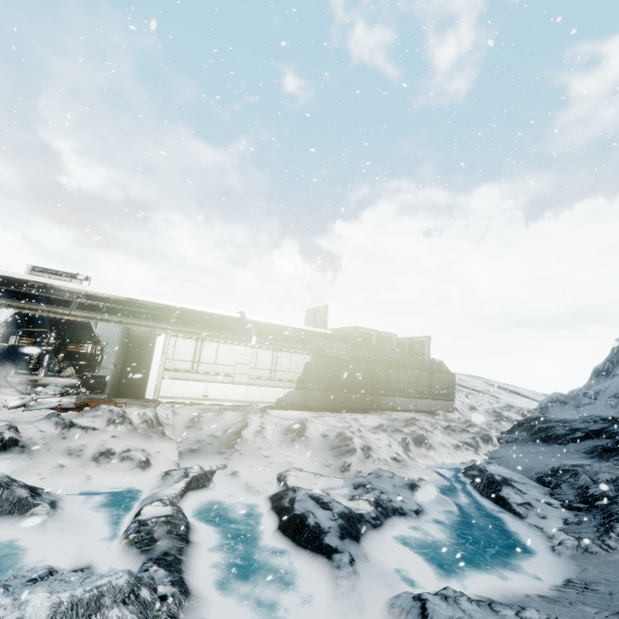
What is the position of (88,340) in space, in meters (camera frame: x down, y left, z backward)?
(1.88, 13.19, -18.47)

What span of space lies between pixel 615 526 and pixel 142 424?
11.7 metres

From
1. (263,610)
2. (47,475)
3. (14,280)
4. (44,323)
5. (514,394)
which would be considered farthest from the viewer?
(514,394)

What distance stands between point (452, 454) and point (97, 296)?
16997mm

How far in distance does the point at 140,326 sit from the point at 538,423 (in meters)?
20.9

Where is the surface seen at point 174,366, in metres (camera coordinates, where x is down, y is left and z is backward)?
(2.36, 5.62, -12.89)

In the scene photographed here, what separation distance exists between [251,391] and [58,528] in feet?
30.4

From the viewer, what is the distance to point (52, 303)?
15.6 metres

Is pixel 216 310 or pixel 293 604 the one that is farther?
pixel 216 310

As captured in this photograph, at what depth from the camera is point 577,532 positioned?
6.81 metres

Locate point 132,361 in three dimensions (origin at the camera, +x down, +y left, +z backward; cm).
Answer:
(206, 706, -1231)

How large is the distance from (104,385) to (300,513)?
9.51 m

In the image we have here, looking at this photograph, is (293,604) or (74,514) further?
(74,514)

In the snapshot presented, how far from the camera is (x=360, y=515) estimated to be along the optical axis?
252 inches

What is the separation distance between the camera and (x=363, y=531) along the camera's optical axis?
602cm

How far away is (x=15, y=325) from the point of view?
17.1 metres

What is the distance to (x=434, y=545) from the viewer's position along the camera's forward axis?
6277 millimetres

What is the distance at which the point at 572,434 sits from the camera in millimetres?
14609

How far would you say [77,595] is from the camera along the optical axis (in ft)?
10.7

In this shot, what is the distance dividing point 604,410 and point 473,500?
24.5 metres

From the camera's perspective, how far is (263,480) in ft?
26.6

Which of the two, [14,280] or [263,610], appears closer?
[263,610]

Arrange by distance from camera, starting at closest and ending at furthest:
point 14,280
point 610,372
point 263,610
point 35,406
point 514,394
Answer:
point 263,610, point 35,406, point 14,280, point 610,372, point 514,394
